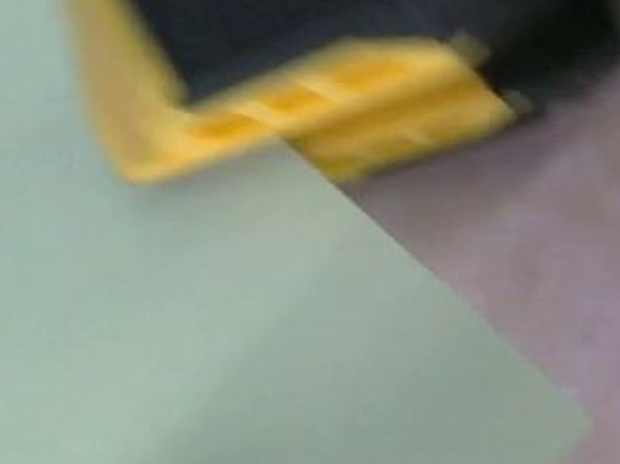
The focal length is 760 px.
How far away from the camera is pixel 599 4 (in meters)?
0.104

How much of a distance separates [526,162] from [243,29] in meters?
0.107

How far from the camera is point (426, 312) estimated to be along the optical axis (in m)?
0.133

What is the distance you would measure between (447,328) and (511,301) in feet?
0.147

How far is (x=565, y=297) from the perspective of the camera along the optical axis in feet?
0.563

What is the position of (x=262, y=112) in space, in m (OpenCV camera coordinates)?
(-0.006, -0.016, 0.108)

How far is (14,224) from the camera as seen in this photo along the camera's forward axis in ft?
0.550

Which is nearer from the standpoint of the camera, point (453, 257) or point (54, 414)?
point (54, 414)

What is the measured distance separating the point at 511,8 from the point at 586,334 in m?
0.100

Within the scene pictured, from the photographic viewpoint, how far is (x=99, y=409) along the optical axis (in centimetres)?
15.0

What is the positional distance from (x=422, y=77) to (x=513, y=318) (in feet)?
0.267

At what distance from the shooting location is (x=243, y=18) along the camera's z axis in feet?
0.309

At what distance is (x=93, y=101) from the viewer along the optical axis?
12.8cm

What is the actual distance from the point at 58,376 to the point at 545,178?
11.8cm

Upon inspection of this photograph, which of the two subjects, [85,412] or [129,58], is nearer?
[129,58]

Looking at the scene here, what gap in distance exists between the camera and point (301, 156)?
0.466 feet

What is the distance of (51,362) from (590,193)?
0.418 ft

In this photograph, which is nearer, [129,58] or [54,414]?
[129,58]

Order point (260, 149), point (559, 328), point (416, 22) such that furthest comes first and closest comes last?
1. point (559, 328)
2. point (260, 149)
3. point (416, 22)

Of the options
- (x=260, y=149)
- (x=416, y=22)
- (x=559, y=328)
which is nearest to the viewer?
(x=416, y=22)

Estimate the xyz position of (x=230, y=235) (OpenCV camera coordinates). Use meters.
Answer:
(-0.015, 0.001, 0.147)

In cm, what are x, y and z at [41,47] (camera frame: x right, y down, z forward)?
(-6.0, -4.2, 18.4)

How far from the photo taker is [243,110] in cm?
10.5
